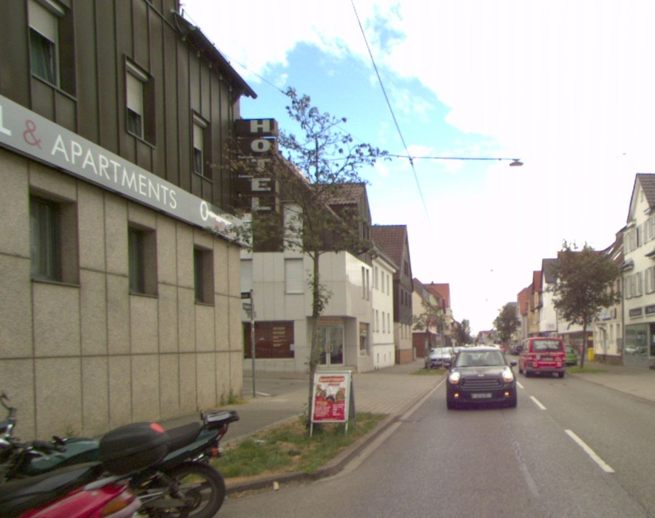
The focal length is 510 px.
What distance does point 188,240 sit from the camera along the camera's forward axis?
12.7 m

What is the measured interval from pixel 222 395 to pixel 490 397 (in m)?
6.64

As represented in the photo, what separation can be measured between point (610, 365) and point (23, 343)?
26788mm

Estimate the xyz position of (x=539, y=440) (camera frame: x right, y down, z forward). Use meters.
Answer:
(3.35, 2.87, 7.31)

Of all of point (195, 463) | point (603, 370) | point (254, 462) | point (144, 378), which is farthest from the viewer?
point (603, 370)

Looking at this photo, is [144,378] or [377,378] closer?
[144,378]

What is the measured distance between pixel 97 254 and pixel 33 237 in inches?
32.3

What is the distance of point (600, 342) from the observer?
34273 millimetres

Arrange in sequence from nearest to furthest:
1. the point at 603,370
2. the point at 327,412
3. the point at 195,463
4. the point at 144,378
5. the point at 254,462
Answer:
the point at 195,463, the point at 254,462, the point at 327,412, the point at 144,378, the point at 603,370

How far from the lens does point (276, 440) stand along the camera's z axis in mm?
9122

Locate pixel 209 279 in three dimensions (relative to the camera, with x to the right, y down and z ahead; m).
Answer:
(-2.61, 0.56, 13.56)

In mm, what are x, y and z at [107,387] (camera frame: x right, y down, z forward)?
(-3581, 2277, 9864)

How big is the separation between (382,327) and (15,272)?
1046 inches

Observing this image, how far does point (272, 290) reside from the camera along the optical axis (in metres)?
26.8

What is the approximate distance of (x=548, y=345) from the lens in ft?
67.5

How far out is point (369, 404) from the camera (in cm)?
1426

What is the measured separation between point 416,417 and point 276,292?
1586 centimetres

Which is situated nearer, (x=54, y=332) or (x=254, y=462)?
(x=254, y=462)

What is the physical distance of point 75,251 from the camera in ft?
31.7

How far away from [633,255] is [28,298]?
28849 mm

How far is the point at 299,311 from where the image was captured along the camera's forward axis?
2622 cm

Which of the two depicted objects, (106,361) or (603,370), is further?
(603,370)

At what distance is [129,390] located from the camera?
10390mm
